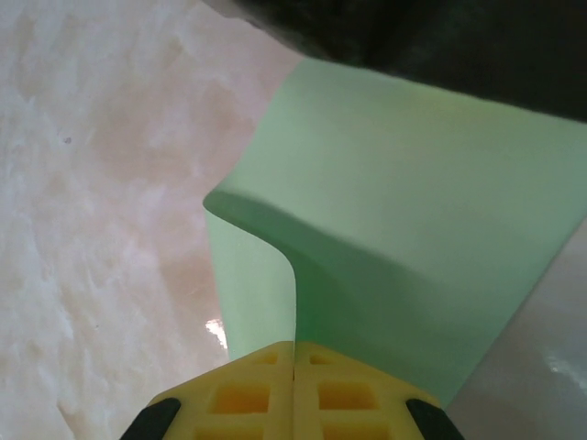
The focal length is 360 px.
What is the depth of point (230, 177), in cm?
13.3
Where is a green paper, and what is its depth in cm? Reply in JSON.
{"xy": [416, 203], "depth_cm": 10.4}
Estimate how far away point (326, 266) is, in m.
0.11
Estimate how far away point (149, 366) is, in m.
0.13
